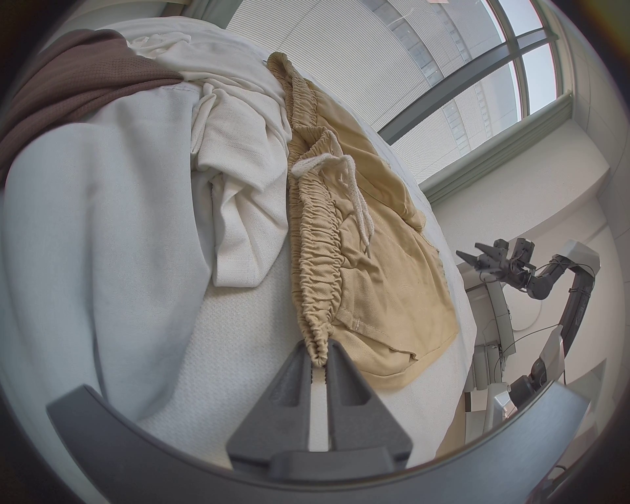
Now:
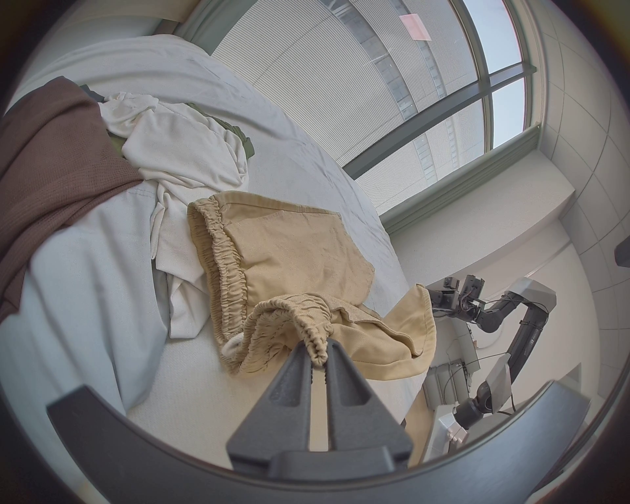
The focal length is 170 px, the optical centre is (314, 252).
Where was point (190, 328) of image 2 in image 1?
[249, 269]
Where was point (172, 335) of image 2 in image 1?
[219, 280]
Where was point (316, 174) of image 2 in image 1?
hidden
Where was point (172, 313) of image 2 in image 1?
[220, 240]
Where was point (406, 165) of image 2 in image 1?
[438, 133]
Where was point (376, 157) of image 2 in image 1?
[407, 125]
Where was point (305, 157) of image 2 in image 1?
hidden
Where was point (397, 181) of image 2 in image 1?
[430, 150]
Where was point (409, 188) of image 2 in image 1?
[442, 158]
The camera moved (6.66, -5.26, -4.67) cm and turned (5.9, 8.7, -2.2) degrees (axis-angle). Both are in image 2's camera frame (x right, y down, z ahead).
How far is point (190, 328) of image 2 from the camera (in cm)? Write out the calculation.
Match in image 1: (249, 269)
Lens distortion: too large to triangulate
Depth ≈ 12.3 cm
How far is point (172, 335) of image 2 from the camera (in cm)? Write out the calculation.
Match in image 1: (219, 280)
Lens distortion: too large to triangulate
Depth ≈ 10.8 cm
